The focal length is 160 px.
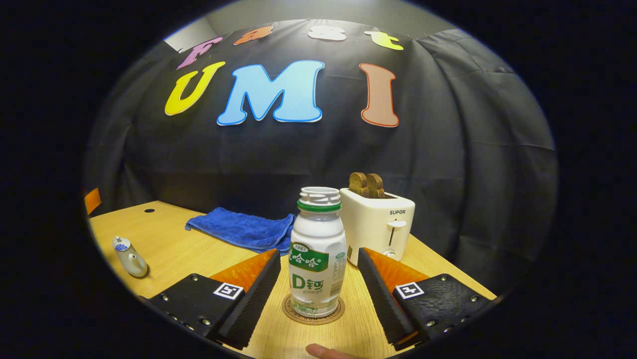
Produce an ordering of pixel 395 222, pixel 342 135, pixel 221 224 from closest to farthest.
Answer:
pixel 395 222
pixel 221 224
pixel 342 135

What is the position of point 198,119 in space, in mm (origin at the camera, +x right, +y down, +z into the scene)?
(-396, -235, 366)

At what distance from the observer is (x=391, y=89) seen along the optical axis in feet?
1.328

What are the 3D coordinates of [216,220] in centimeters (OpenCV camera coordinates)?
(-27.6, 11.3, 35.2)

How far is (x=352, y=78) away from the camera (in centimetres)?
38.7

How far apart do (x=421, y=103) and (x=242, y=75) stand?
62.1cm

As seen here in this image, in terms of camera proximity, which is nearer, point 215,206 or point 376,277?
point 376,277

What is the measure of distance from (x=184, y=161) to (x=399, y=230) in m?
0.637

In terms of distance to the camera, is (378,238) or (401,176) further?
(401,176)

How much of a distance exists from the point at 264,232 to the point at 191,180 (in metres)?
0.344

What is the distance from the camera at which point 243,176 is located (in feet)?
1.342

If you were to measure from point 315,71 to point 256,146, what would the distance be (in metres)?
0.316

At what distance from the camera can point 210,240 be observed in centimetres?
29.4

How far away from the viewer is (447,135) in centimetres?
37.2

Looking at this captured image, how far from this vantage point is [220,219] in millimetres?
368

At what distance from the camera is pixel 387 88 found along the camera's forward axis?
40.3 centimetres

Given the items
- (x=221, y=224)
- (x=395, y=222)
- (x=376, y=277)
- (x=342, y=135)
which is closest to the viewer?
(x=376, y=277)

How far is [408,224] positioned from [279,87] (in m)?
0.490

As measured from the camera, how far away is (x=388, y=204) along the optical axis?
0.757ft

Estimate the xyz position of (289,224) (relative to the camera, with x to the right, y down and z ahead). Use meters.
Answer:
(-0.073, 0.115, 0.376)

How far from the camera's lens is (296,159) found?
0.407 m

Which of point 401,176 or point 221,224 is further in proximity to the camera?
point 401,176

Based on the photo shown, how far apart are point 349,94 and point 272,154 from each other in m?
0.293
